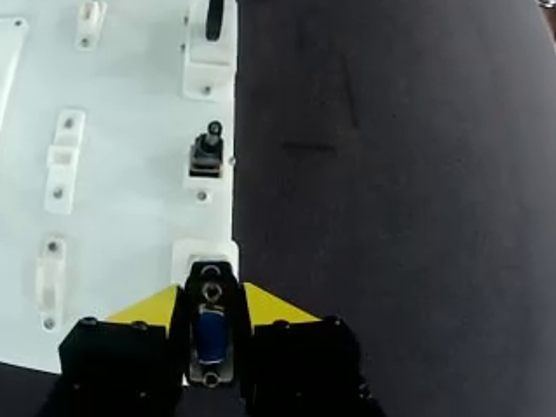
Q1. I want the depth gap: how far behind the small holders at x=65, y=154 is the point at x=413, y=192, in m? Just the number.
A1. 0.075

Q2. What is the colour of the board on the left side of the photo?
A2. The board is white.

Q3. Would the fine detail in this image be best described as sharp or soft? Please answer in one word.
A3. Soft

Q4. Compared with the point at x=199, y=53, is the point at x=253, y=56 closer to the camera?
A4. No.

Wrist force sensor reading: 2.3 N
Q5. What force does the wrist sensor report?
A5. The wrist sensor reports a force of 2.3 N.

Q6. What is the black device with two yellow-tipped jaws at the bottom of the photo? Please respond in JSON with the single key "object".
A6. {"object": "gripper"}

Q7. distance camera the spot at x=211, y=334
Give it in m. Just the number.
A7. 0.115

